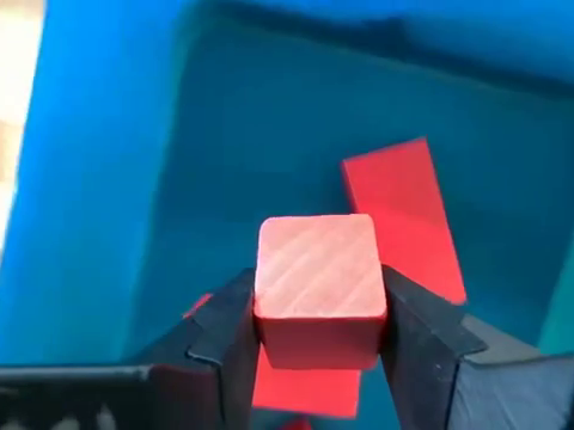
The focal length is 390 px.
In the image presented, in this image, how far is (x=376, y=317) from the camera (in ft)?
0.269

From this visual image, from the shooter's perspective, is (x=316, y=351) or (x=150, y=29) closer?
(x=316, y=351)

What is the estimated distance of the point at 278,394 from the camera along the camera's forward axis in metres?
0.132

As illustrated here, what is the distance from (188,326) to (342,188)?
100 mm

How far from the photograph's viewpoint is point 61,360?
0.477 ft

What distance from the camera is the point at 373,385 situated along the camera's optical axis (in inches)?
6.36

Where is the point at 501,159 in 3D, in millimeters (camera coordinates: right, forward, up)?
(84, 153, 22)

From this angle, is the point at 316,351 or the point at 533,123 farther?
the point at 533,123

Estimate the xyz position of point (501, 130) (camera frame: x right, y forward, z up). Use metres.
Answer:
(0.084, 0.152, 0.033)

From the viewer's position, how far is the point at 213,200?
158mm

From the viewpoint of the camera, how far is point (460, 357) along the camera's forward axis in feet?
0.196

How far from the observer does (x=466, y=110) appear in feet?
0.499

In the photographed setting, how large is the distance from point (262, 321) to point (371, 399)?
103mm

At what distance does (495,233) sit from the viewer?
0.509 ft

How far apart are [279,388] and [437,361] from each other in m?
0.079

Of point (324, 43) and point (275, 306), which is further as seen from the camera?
point (324, 43)

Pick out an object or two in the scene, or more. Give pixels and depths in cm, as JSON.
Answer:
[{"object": "red cube", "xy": [319, 287], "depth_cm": 8.7}]

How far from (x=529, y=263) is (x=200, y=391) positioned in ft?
0.491
